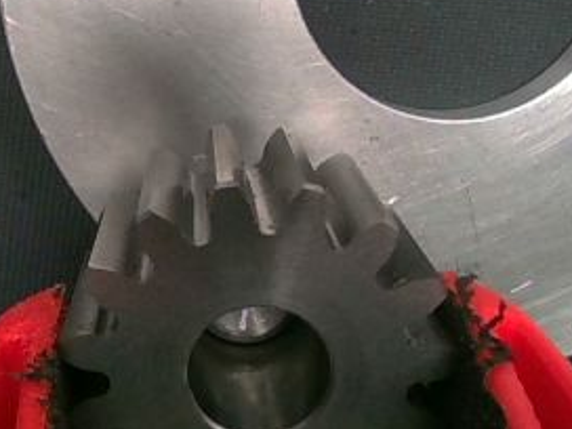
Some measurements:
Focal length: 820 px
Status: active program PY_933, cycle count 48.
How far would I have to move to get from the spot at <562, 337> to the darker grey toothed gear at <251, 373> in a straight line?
6.8 cm.
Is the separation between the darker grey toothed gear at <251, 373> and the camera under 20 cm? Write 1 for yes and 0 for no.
1
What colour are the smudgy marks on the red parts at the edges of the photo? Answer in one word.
Black
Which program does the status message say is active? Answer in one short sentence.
The active program is PY_933.
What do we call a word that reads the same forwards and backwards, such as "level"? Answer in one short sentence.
It is called a palindrome.
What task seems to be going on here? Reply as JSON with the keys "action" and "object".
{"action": "holding or moving", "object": "gear"}
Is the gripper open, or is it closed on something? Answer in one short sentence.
The gripper is closed on a gear.
